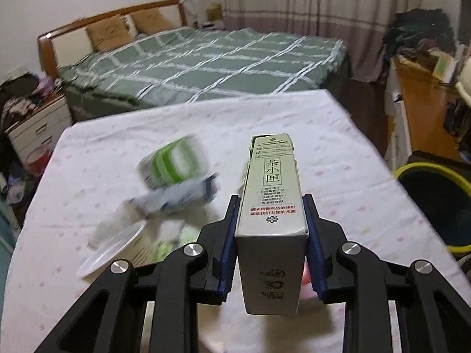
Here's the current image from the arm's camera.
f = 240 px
- If a hook dragged the bin at [423, 166] horizontally until it lined up with the picture's centre, would it move right or left?
- Left.
- If I poke the bin at [423, 166] on its right side, will it slide toward the centre of the photo?
- Yes.
